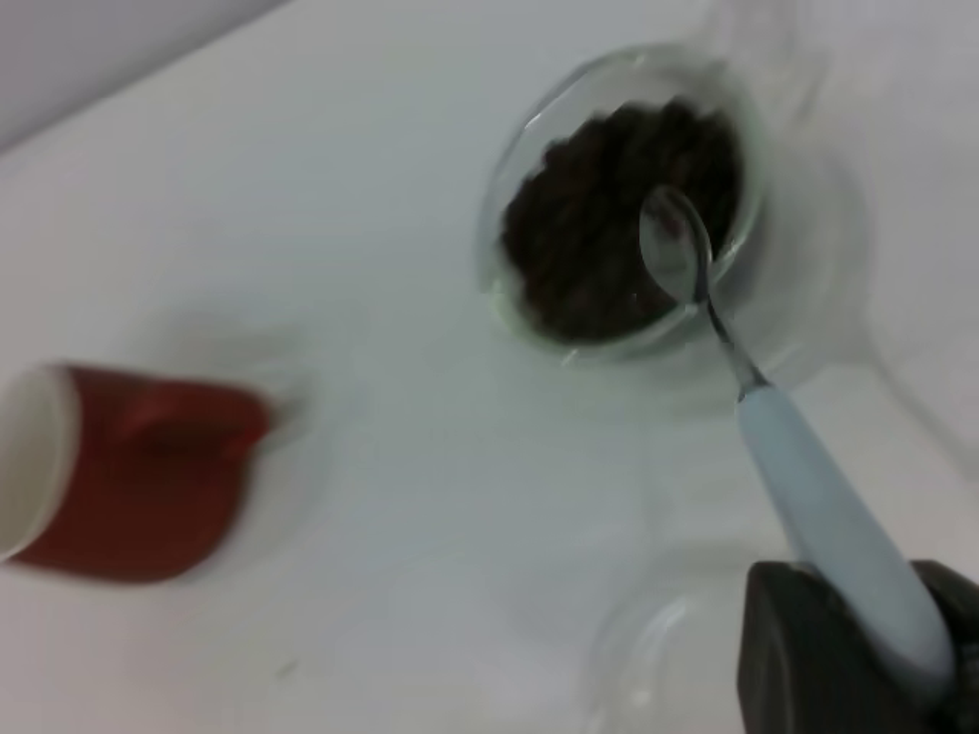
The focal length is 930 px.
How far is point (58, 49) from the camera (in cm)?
54.5
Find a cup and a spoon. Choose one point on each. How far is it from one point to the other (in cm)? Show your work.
Cup: at (124, 465), depth ≈ 36.7 cm
Spoon: at (875, 603), depth ≈ 11.5 cm
Gap across the image ≈ 18.8 cm
Depth gap = 36.7 - 11.5 = 25.2 cm
Distance = √(gap across the image² + depth gap²) = √(18.8² + 25.2²) = 31.4 cm
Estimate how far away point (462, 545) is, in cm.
34.5
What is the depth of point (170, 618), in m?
0.426
